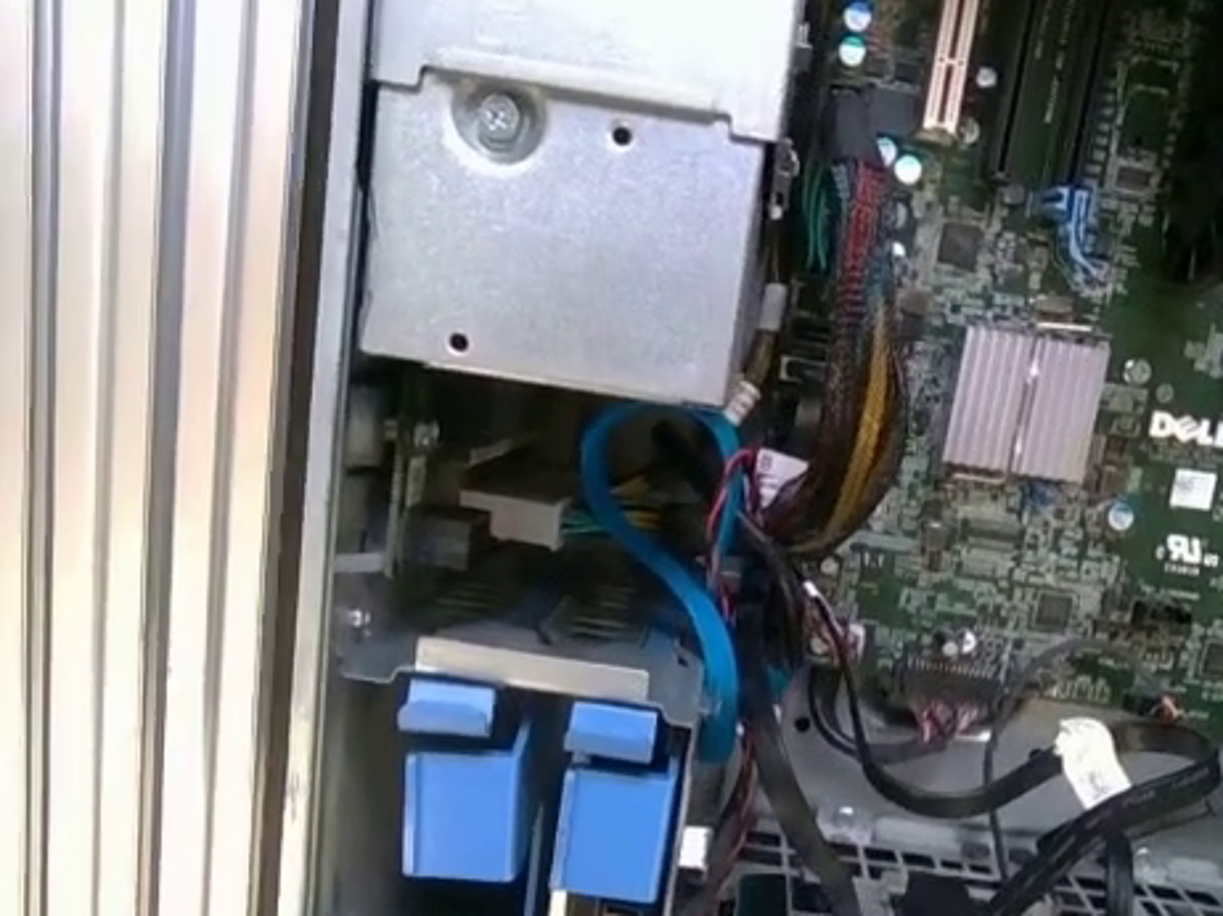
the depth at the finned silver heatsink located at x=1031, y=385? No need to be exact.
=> About 12 in.
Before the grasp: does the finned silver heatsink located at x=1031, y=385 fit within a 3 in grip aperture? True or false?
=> True.
